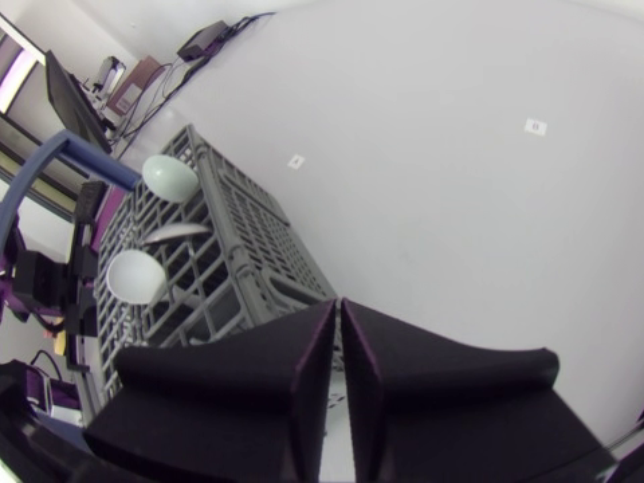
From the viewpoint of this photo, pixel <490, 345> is 0.158 meters away.
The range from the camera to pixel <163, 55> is 1.447 meters.
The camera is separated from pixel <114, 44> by 1.633 meters.
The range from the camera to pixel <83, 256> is 0.233 meters.
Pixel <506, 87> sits 0.215 meters from the camera.
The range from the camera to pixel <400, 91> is 0.280 meters.
